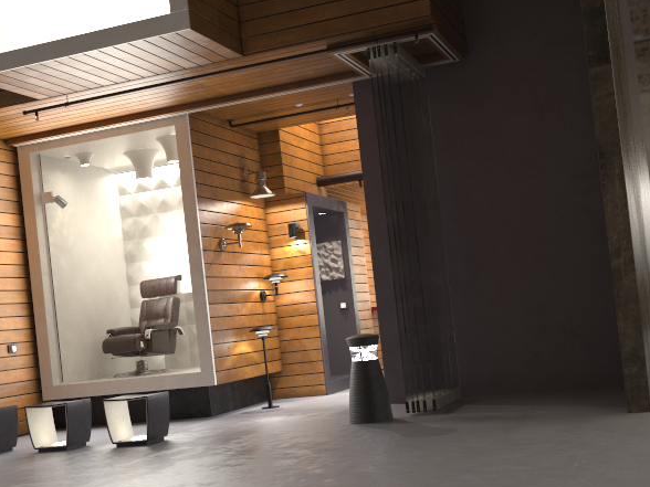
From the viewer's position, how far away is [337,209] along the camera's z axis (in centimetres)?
1210

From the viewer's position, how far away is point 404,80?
807 centimetres

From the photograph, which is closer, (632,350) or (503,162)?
(632,350)

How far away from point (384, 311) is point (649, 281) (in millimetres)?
2518

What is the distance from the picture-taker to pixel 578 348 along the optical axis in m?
8.50

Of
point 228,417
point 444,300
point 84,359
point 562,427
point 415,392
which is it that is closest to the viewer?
point 562,427

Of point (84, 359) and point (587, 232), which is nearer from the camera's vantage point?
point (587, 232)

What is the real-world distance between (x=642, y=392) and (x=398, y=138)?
284 cm

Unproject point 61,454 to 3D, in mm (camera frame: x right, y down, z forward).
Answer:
(-2097, 1679, 7718)

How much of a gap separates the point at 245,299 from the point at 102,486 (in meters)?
4.86

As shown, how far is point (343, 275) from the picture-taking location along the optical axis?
40.2 ft

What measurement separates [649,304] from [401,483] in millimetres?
4484

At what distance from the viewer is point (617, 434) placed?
5.53 m

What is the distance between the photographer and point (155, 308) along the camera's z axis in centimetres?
1111

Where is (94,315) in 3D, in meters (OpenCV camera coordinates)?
(-2.60, 0.81, 11.05)

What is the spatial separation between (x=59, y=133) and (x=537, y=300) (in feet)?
16.6

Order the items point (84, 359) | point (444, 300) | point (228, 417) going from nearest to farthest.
point (444, 300)
point (228, 417)
point (84, 359)

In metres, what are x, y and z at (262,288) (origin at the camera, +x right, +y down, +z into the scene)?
(-0.70, 0.51, 10.91)

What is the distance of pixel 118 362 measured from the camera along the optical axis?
1138 cm

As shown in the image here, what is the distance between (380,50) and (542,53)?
5.36 feet

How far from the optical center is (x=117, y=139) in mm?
10170

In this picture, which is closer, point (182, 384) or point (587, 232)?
point (587, 232)

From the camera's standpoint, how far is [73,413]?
26.3 ft
